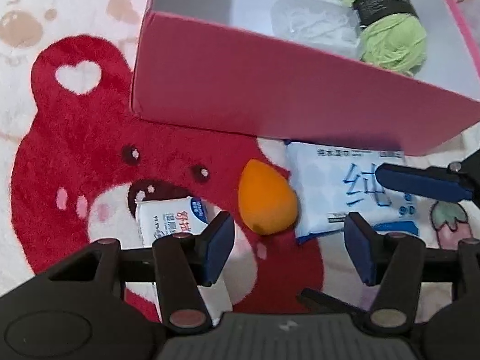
**Suppose two grippers wait at opposite side edges of the image. Which one, left or right, has the shorter reach to the green yarn ball at <395, 44>?**
right

**To increase the gap between the green yarn ball at <395, 44> and the blue label at <196, 205> by moving only the green yarn ball at <395, 44>, do I sweep it right or left in the image?**
right

**Does the green yarn ball at <395, 44> fall short of being as close to the camera as the blue label at <196, 205>?**
yes

**If the green yarn ball at <395, 44> is ranked as less distant from the camera than the blue label at <196, 205>, is that ranking correct or wrong?**
wrong

